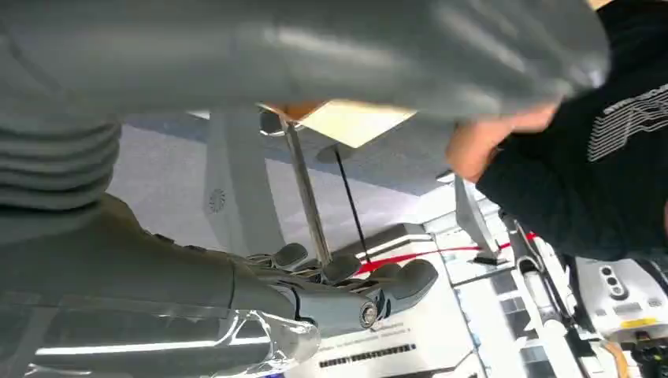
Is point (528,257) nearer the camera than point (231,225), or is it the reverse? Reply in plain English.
Looks like point (231,225).
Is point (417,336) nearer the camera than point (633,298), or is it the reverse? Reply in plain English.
Looks like point (633,298).
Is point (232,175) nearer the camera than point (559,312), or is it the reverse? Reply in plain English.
Looks like point (232,175).
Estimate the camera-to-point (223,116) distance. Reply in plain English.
Approximately 1.40 m.
